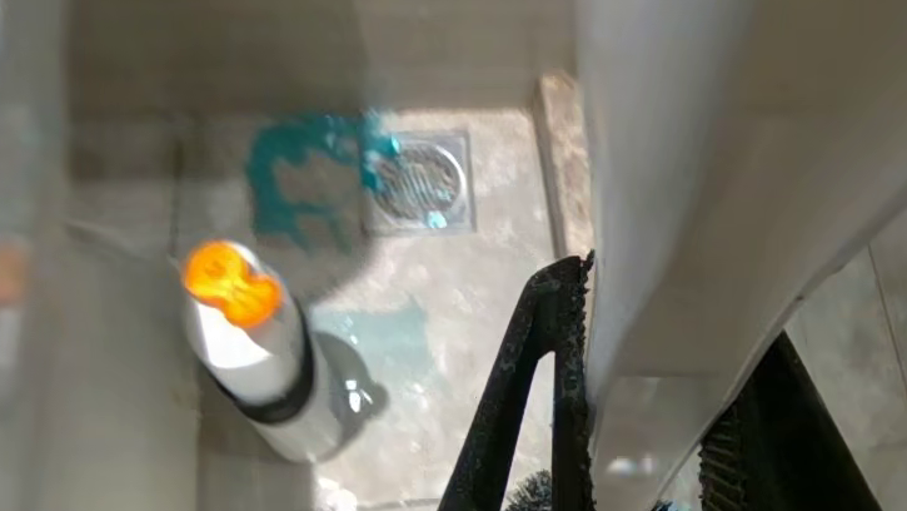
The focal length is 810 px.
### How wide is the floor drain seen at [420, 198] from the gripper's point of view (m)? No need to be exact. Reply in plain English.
The floor drain seen at [420, 198] is roughly 0.08 m across.

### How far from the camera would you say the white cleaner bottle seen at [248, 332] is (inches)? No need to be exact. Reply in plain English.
Looking through the camera, the white cleaner bottle seen at [248, 332] is about 17 in away.

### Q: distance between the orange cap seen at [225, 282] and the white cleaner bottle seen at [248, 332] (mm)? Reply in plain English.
Between the orange cap seen at [225, 282] and the white cleaner bottle seen at [248, 332], the distance is 31 mm.

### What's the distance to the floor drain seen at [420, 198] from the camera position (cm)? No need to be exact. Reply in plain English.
The range from the camera to the floor drain seen at [420, 198] is 73 cm.

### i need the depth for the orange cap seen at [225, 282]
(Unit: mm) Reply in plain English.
From where the picture was taken, the orange cap seen at [225, 282] is about 404 mm away.

